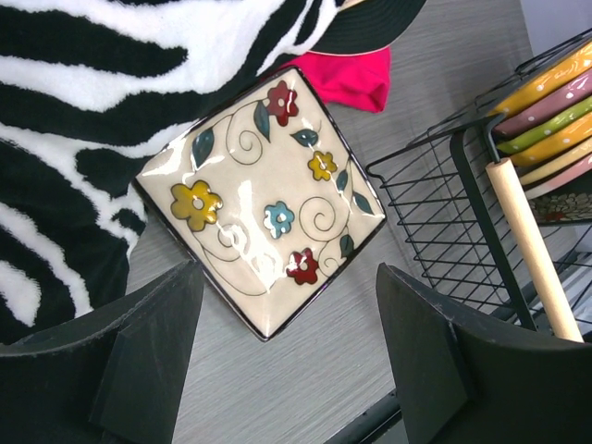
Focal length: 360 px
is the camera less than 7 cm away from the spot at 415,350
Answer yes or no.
no
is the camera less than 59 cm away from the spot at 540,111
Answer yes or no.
yes
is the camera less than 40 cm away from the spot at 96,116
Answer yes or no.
yes
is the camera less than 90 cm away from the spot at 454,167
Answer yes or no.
yes
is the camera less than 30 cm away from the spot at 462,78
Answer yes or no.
no
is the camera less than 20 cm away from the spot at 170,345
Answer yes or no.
yes
